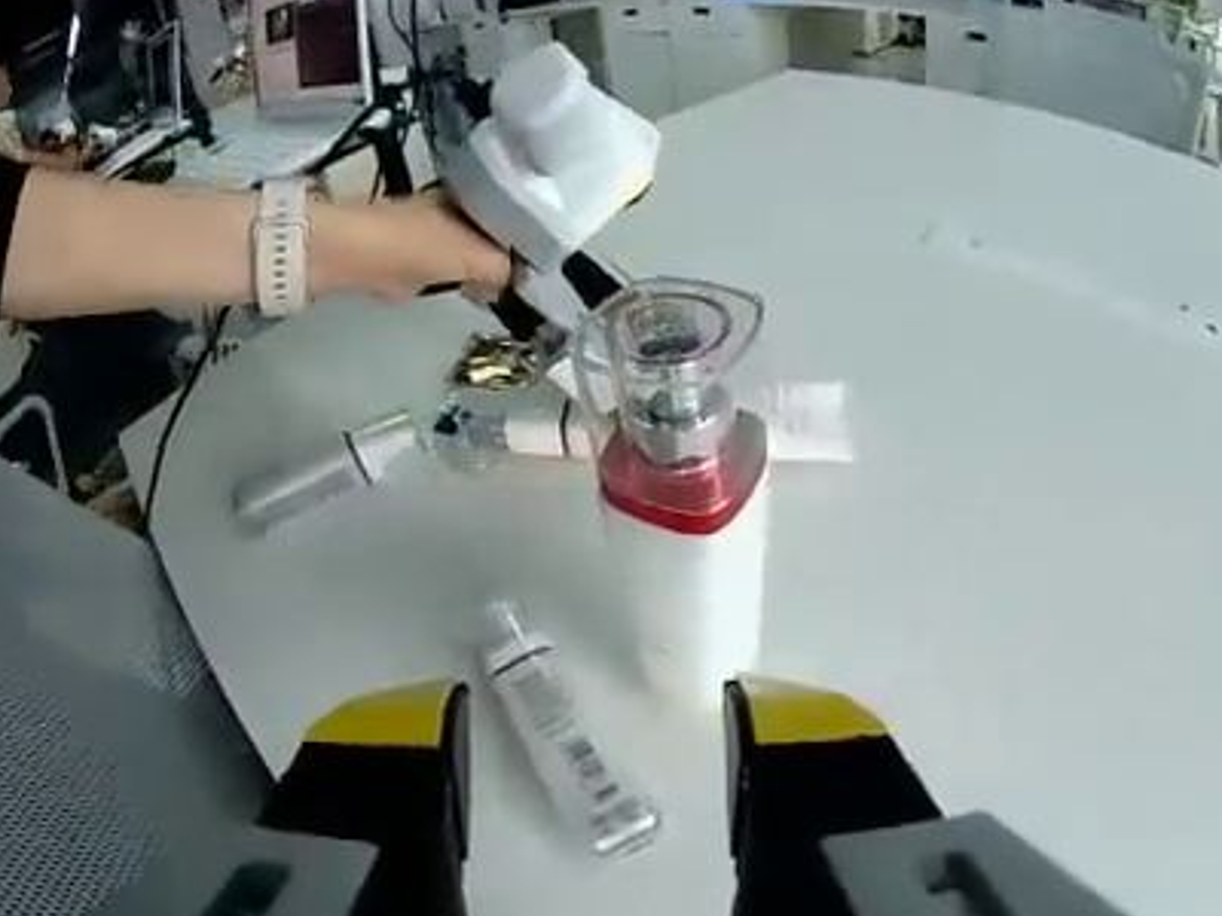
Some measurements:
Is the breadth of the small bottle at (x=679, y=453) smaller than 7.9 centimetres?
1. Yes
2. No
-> 1
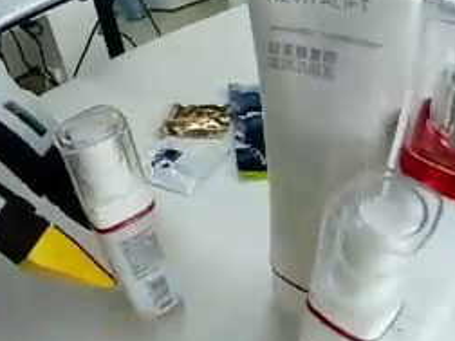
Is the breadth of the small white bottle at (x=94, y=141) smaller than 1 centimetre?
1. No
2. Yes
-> 1
